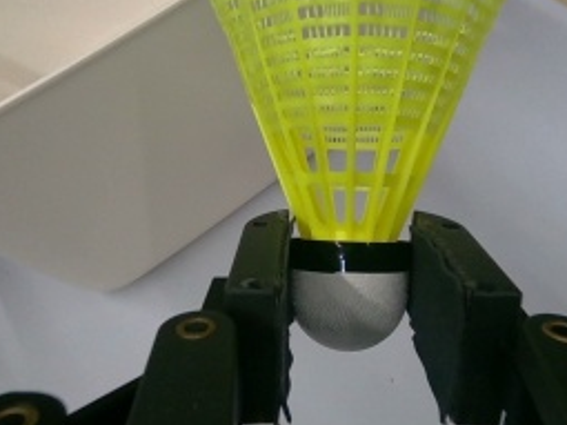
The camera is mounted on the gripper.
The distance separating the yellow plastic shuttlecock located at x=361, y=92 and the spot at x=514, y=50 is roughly 26cm.
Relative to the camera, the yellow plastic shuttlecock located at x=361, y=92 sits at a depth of 8cm.
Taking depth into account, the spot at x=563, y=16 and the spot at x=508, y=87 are 7cm apart.
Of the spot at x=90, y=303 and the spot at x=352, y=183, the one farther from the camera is the spot at x=90, y=303.
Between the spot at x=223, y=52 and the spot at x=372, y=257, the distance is 11cm.
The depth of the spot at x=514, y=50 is 30cm.
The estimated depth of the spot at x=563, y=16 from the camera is 30cm.
